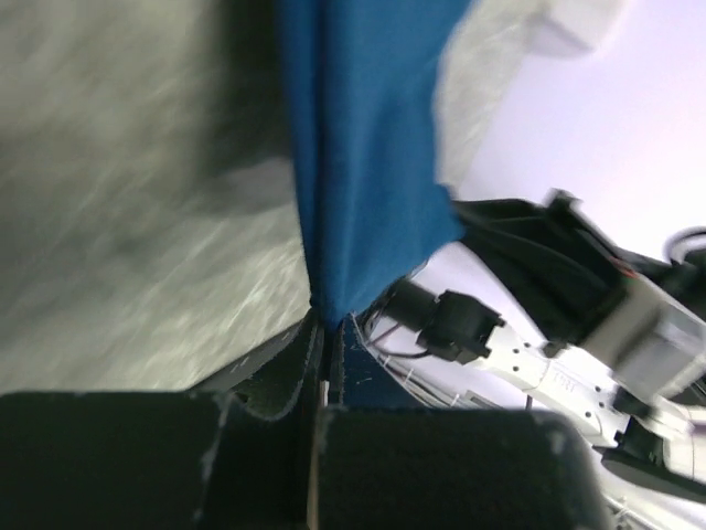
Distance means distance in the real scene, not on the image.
How distant is point <107, 130> from point <54, 29>? Answer: 0.03 metres.
Checking: how far is point <54, 29> from my camera right now? Answer: 0.10 metres.
Is point <228, 377> more remote from the camera than point <351, 57>? True or false? Answer: True.
